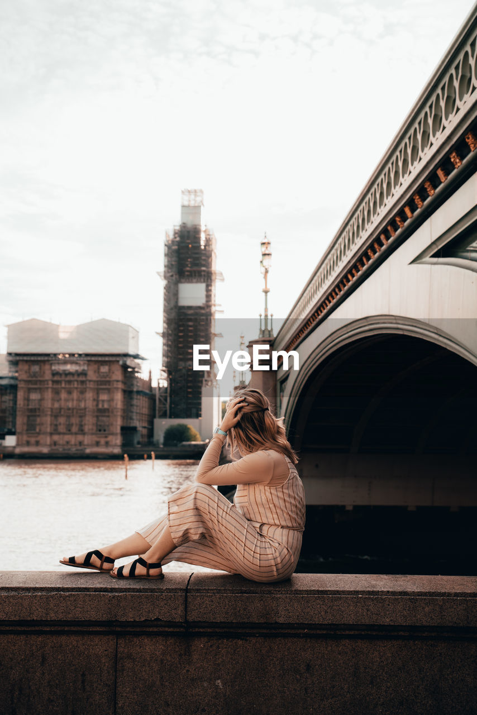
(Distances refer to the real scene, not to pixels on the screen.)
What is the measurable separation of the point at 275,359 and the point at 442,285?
481 inches

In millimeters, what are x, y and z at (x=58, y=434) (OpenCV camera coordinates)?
(-19168, 8198, 68312)

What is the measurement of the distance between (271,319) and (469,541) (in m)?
7.75

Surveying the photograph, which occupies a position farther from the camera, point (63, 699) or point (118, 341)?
point (118, 341)

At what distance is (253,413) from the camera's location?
3.21 m

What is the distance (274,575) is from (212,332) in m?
73.6

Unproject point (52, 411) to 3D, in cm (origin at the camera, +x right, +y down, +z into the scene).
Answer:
(-1999, 580, 6888)

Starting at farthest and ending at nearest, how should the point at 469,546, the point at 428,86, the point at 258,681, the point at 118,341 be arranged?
the point at 118,341 > the point at 469,546 > the point at 428,86 > the point at 258,681

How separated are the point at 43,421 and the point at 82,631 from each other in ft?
225

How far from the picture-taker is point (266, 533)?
3037 millimetres

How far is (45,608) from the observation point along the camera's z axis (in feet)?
9.44

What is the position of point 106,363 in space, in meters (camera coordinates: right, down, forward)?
(-14.50, 0.64, 70.25)

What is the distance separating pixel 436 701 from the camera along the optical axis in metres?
2.80

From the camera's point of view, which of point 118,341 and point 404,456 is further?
point 118,341

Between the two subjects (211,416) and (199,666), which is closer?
(199,666)

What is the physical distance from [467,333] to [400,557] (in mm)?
11247

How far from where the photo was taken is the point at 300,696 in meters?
2.84

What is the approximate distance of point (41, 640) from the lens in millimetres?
2893

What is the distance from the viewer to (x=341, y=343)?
8.55 meters

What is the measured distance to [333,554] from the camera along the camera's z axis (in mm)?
14156

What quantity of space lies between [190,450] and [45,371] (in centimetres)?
2238

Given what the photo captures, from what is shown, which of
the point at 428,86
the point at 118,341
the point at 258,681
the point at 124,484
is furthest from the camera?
the point at 118,341

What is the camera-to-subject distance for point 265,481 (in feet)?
10.1
